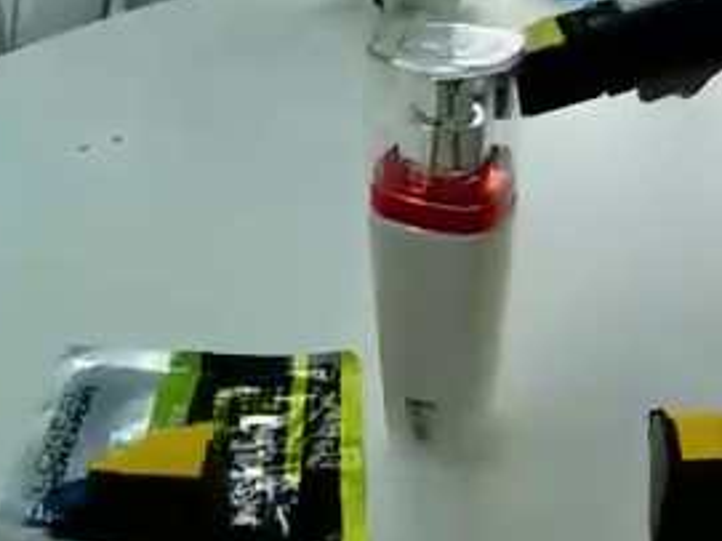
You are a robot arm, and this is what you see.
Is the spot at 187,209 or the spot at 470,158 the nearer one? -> Closer: the spot at 470,158
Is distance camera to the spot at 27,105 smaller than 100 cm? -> Yes.
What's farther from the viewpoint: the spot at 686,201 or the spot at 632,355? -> The spot at 686,201 is the more distant one.
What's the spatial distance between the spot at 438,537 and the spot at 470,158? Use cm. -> Just about 14.4 cm.
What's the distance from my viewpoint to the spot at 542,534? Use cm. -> The depth is 19.6 cm.
